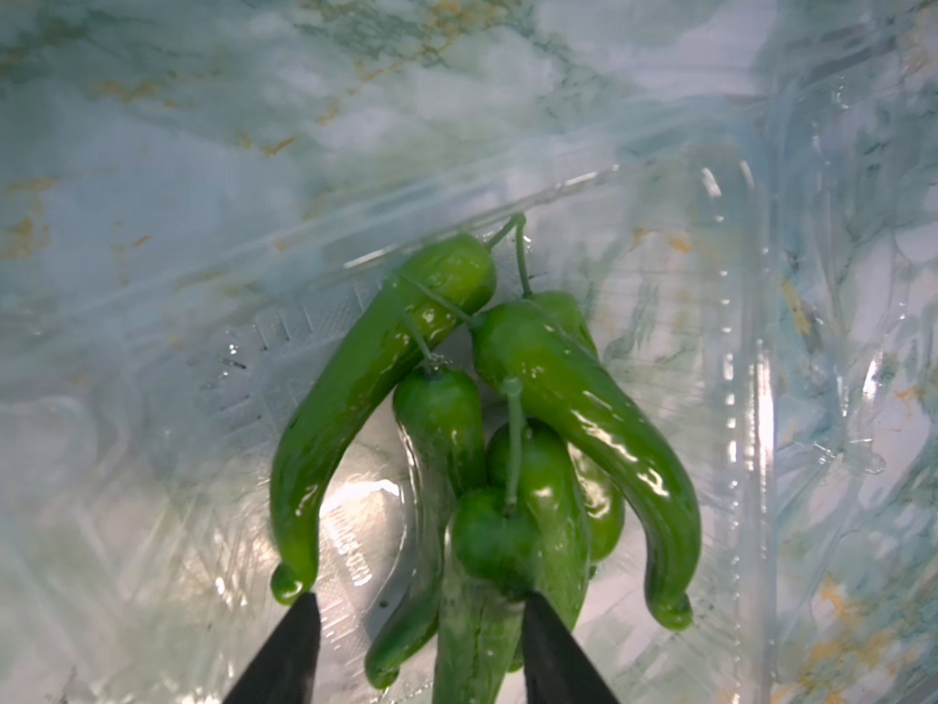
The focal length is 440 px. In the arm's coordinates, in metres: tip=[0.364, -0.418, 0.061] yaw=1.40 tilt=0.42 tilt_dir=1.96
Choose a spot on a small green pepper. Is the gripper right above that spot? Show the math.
Small green pepper: pixel (437, 404)
Spot straight below the gripper: (360, 513)
Gap right in the picture ≈ 0.014 m
Gap up in the picture ≈ 0.039 m
Picture right, in the arm's axes = (cos(yaw), sin(yaw)) = (cos(1.40), sin(1.40)) = (0.170, 0.985)
Picture up, in the arm's axes = (-sin(yaw), cos(yaw)) = (-0.985, 0.170)
Move = gap right · picture right + gap up · picture up = 0.014 · (0.170, 0.985) + 0.039 · (-0.985, 0.170) = (-0.036, 0.020) m
New position = tip + move = (0.364, -0.418) + (-0.036, 0.020) = (0.328, -0.398) m
Distance to move = √((-0.036)² + 0.020²) = 0.041 m
Lined up (within 0.02 m)? 0.041 ≥ 0.02, so no
